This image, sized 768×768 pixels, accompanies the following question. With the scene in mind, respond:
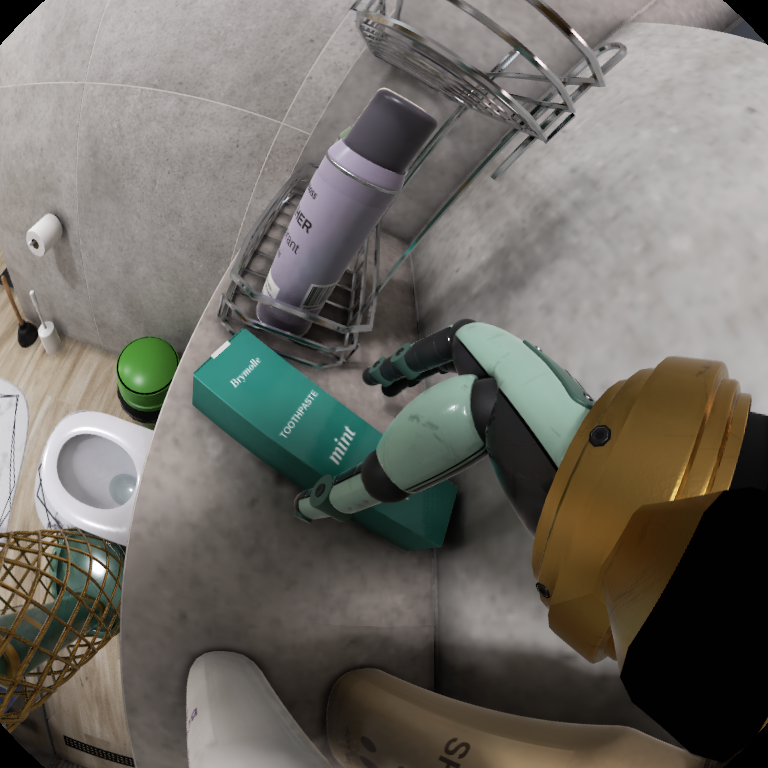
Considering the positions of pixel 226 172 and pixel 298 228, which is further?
pixel 226 172

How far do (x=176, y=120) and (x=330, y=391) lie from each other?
30.16 inches

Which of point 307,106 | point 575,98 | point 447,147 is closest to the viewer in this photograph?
point 575,98

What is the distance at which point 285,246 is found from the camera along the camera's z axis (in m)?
0.16

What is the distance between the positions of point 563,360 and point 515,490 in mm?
130

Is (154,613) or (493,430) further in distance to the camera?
(154,613)

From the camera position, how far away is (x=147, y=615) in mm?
90

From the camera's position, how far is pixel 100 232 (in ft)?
1.93

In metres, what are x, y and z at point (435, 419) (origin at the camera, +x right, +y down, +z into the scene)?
(0.013, 0.009, 0.079)

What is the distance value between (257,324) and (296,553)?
14.1cm

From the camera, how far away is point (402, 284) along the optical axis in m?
0.35

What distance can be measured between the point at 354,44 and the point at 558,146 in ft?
1.65

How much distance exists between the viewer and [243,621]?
116 millimetres

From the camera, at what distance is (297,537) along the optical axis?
158 millimetres

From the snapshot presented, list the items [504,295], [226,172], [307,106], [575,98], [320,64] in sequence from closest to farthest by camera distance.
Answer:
[575,98] < [504,295] < [320,64] < [307,106] < [226,172]

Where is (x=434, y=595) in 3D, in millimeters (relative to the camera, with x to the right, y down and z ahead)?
(36, 151, 183)

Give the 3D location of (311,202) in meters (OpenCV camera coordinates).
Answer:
(-0.037, -0.094, 0.138)

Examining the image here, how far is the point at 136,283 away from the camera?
2.562 feet

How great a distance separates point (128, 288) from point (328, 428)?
3.717 feet

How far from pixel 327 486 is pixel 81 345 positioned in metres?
1.71

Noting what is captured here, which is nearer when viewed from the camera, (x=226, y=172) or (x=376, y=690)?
(x=376, y=690)

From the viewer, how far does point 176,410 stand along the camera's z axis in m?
0.15

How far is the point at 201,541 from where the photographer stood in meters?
0.13
